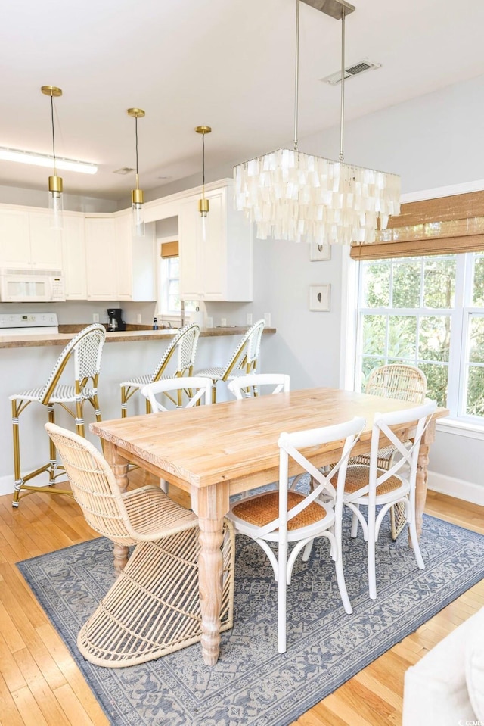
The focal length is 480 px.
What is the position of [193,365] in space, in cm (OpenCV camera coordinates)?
(-40, 2, 398)

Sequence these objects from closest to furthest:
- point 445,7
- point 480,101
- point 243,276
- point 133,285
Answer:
point 445,7, point 480,101, point 243,276, point 133,285

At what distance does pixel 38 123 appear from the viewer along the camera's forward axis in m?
3.77

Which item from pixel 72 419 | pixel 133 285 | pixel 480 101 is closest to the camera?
pixel 480 101

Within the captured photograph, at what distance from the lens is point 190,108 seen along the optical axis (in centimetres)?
347

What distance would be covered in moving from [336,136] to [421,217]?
112cm

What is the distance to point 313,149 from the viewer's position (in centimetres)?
414

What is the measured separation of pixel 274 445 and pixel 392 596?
3.16 feet

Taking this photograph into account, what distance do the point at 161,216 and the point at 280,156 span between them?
355cm

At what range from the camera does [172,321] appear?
5.95 meters

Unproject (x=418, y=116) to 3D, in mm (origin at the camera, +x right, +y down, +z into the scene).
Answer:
(1232, -1720, 3359)

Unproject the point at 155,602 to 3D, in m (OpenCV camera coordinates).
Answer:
(-0.38, 1.04, 2.11)

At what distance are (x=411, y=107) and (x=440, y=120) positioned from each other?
10.6 inches

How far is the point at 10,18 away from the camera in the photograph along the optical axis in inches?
92.7

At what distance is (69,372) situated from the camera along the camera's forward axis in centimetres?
362

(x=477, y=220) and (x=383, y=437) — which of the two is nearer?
(x=383, y=437)

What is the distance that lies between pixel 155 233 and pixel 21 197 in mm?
1621

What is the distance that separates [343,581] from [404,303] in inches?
90.0

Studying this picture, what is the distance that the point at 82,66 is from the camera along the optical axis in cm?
285

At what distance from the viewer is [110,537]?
186 cm

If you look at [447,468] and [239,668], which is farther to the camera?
[447,468]

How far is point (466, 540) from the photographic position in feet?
9.04

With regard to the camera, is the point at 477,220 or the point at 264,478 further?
the point at 477,220
